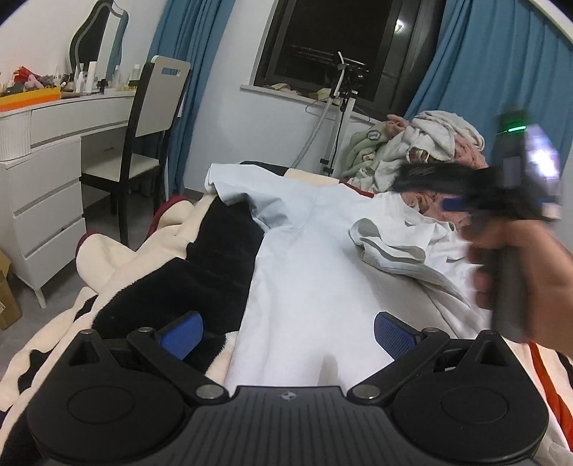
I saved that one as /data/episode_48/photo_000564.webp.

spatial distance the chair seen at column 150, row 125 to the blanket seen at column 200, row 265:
104.6 centimetres
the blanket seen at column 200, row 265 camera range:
24.3 centimetres
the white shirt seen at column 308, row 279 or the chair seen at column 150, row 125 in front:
the white shirt
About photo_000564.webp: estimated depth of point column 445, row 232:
46.0 centimetres
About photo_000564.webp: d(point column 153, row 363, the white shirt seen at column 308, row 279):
23.5 centimetres
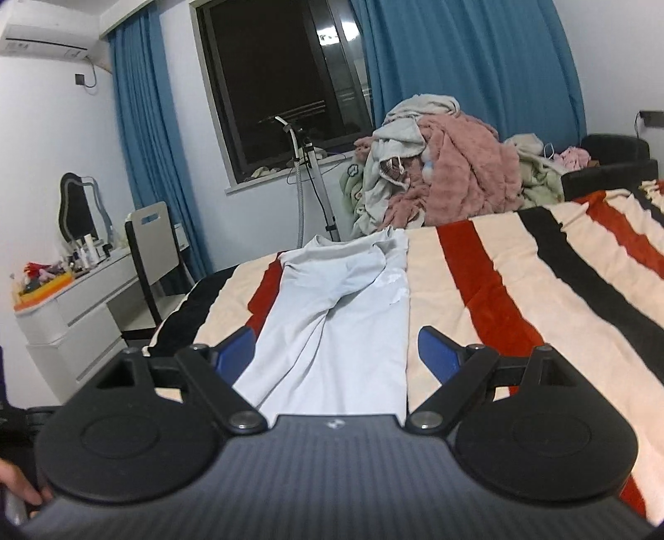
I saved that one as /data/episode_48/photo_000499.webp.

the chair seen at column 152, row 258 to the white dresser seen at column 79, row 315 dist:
47.0 centimetres
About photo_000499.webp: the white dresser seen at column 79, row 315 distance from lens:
92.3 centimetres
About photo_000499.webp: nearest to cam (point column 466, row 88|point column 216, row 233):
point column 466, row 88
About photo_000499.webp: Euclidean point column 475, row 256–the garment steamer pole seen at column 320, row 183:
106.4 centimetres
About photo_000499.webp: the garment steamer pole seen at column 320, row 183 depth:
150.7 centimetres
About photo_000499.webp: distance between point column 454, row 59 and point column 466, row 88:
19.6 centimetres
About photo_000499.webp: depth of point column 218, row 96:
178.4 centimetres
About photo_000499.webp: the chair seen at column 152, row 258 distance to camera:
128.5 centimetres
